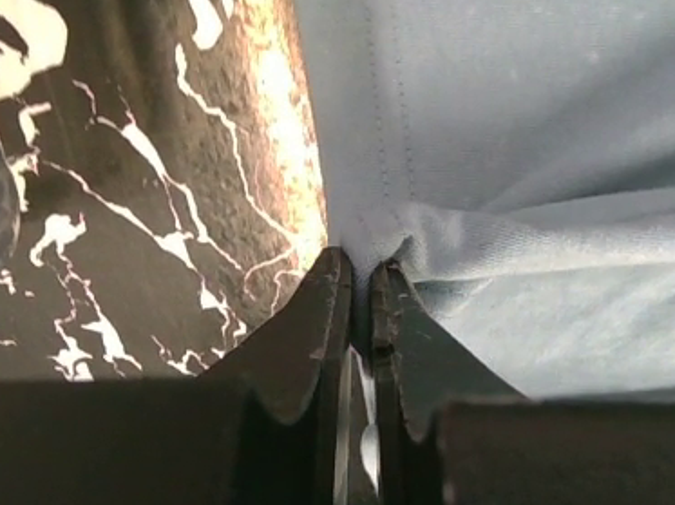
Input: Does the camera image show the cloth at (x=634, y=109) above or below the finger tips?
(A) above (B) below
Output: (A) above
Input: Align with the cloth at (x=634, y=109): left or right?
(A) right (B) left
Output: (A) right
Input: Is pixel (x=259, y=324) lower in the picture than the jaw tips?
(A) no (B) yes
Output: (B) yes
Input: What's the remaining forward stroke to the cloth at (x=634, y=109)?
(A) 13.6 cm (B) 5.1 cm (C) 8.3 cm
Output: (B) 5.1 cm
